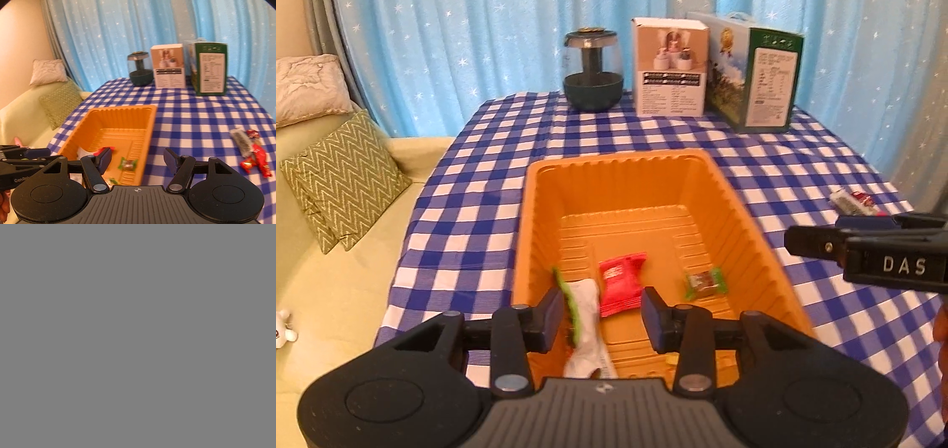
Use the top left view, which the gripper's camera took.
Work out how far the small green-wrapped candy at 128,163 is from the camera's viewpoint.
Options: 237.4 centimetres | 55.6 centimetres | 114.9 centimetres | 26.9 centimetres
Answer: 26.9 centimetres
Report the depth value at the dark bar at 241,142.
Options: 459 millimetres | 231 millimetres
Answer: 231 millimetres
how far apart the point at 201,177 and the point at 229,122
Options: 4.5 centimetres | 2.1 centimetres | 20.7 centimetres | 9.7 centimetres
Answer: 20.7 centimetres
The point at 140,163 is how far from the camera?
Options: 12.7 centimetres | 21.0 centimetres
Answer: 21.0 centimetres
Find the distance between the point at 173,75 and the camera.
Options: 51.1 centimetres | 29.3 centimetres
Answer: 51.1 centimetres
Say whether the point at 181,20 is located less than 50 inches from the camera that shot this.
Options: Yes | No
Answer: Yes
